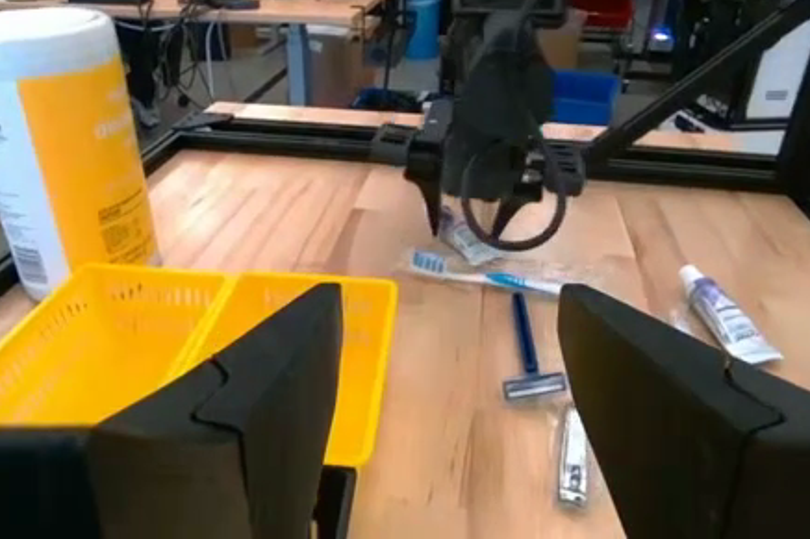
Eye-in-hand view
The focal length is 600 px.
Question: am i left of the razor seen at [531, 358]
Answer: Yes

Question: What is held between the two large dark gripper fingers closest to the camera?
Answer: Nothing

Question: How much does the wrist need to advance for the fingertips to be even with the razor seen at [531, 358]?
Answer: 26.4 centimetres

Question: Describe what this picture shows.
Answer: Two dark gripper fingers reach over a wooden table with toiletries such as a toothbrush, a razor and a tube, beside a yellow basket and a large yellow and white container, with another robot arm across the table.

